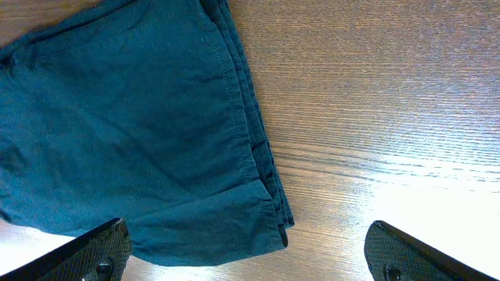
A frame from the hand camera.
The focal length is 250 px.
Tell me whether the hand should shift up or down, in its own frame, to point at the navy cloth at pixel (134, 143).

Down

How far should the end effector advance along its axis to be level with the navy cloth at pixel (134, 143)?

About 19.3cm

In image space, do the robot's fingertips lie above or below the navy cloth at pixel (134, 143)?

Below

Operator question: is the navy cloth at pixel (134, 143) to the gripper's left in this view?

Yes

